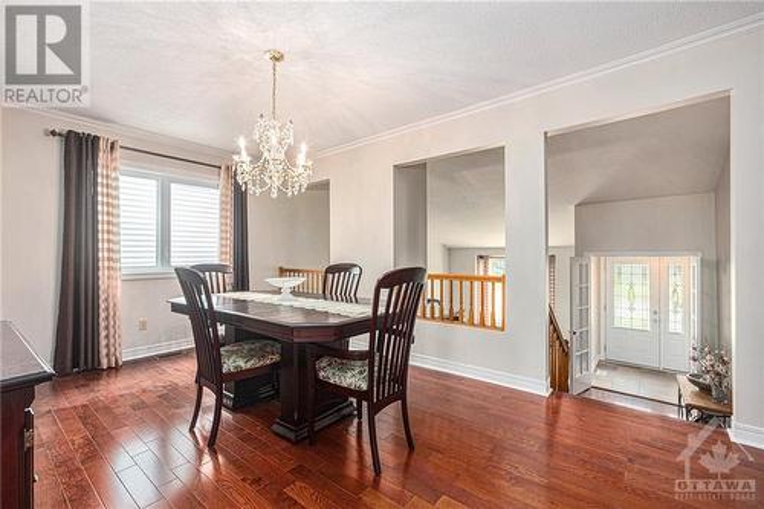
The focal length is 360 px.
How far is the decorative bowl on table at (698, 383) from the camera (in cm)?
372.1
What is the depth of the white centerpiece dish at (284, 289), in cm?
295.9
